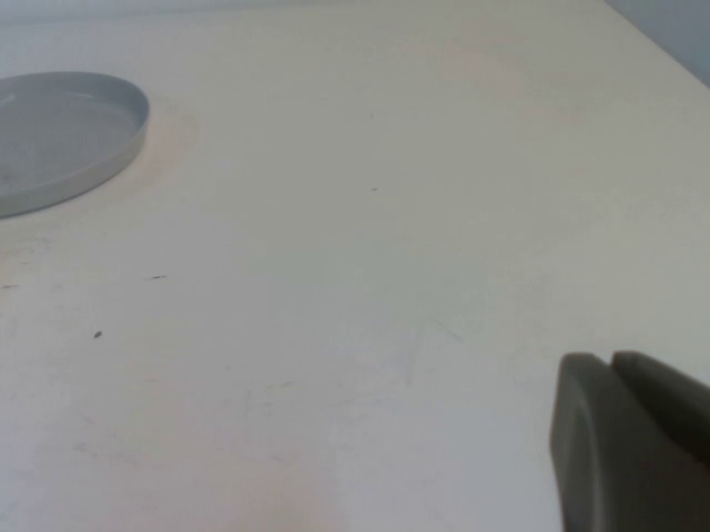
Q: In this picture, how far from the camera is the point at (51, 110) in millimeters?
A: 529 millimetres
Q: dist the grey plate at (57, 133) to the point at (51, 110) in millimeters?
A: 40 millimetres
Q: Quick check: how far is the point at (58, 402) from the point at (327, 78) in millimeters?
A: 367 millimetres
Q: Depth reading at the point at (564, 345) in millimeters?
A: 330 millimetres
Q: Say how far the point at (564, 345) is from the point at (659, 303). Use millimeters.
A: 63 millimetres
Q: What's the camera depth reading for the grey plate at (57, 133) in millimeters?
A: 501 millimetres
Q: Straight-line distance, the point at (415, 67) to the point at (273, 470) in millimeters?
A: 413 millimetres
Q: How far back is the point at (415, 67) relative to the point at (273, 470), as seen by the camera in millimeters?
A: 306 millimetres
